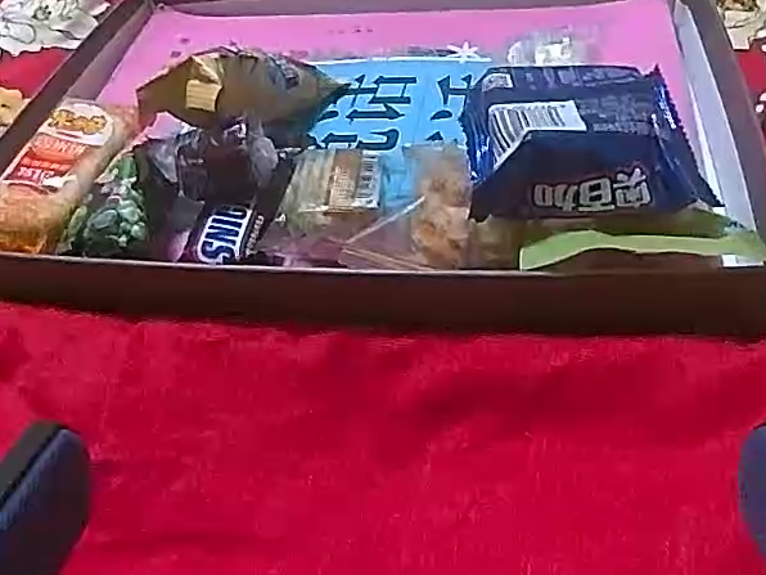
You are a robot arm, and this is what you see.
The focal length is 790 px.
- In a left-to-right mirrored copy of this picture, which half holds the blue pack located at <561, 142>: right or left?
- left
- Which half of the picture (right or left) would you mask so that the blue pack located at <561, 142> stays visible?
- left
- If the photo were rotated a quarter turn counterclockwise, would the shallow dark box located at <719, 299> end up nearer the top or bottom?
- top
